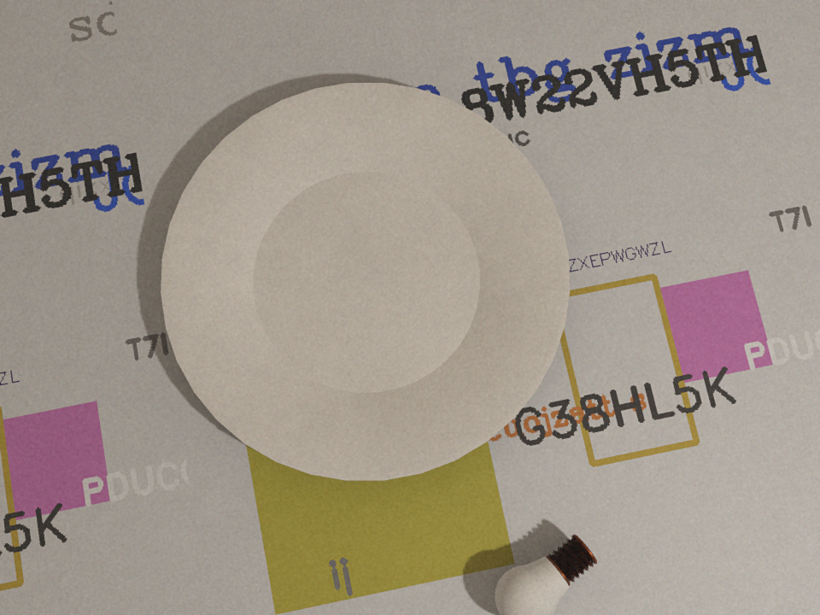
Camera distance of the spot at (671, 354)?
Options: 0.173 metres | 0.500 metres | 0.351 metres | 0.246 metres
0.500 metres
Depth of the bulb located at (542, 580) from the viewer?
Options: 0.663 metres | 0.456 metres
0.456 metres
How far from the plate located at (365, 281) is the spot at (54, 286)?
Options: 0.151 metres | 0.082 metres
0.151 metres
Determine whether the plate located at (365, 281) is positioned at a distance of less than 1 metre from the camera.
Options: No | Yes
Yes
